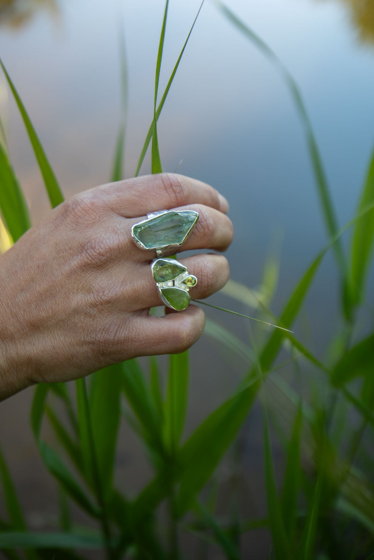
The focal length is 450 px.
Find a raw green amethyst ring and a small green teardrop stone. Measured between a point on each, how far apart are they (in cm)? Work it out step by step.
Raw green amethyst ring: at (164, 230), depth: about 20.6 cm
Small green teardrop stone: at (167, 270), depth: about 20.5 cm
Gap in the image plane: about 1.8 cm
Depth gap = 20.6 - 20.5 = 0.1 cm
Distance = sqrt(gap in the image plane^2 + depth gap^2) = sqrt(1.8^2 + 0.1^2) = 1.8 cm
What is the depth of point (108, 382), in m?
0.241
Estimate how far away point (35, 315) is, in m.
0.214
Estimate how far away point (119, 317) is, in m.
0.215
